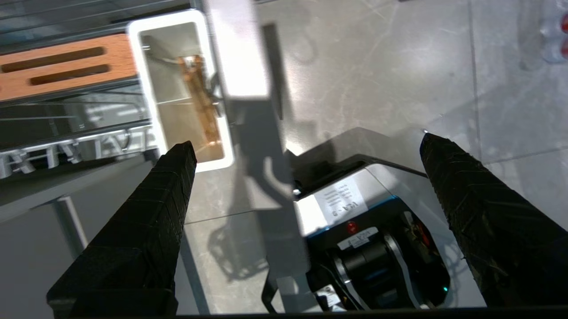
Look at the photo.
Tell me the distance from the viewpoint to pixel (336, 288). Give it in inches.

Roughly 29.7 inches.

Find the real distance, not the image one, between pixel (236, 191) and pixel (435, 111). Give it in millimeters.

Around 639 millimeters, point to point.

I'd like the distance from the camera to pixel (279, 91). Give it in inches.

It's 31.9 inches away.

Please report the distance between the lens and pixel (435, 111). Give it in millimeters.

852 millimeters.

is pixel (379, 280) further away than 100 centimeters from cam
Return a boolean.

False

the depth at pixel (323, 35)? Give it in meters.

0.771 meters or so.

